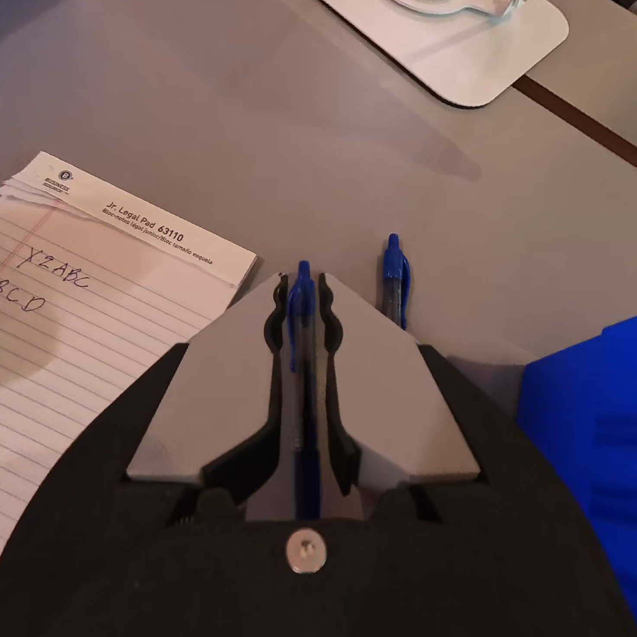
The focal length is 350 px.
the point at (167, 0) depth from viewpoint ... 23.1 centimeters
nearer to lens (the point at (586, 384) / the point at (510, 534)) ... the point at (510, 534)
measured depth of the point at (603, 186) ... 24.8 centimeters
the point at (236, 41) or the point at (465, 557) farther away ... the point at (236, 41)
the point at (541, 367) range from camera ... 17.8 centimeters
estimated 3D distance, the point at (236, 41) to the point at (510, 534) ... 29.5 centimeters
